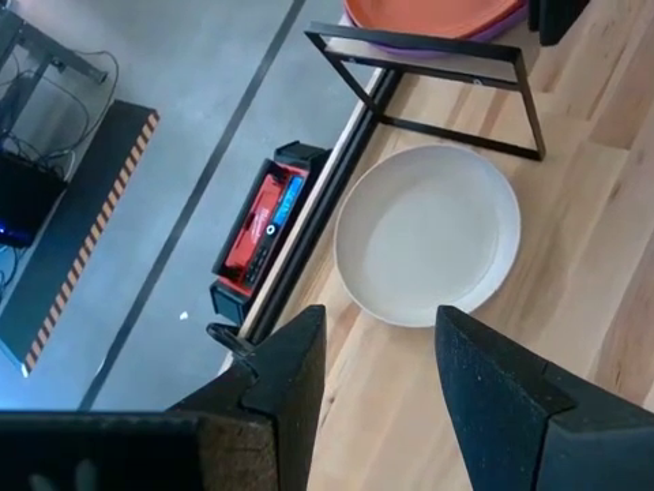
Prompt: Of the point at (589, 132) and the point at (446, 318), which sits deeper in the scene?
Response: That's the point at (589, 132).

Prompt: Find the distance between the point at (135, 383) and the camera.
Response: About 6.2 ft.

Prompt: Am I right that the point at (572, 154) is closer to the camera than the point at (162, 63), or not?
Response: Yep.

